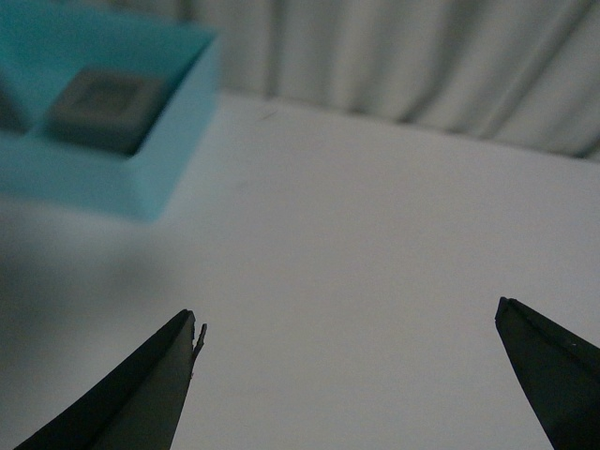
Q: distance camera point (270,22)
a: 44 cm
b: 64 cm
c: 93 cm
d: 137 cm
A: a
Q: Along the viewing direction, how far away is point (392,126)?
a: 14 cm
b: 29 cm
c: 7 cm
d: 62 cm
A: d
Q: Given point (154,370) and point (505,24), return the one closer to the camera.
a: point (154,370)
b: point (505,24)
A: a
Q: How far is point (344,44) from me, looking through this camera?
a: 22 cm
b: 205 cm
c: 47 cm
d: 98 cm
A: c
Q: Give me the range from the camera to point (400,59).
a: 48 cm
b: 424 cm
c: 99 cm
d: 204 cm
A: a
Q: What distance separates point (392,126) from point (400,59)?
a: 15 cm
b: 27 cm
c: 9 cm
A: a
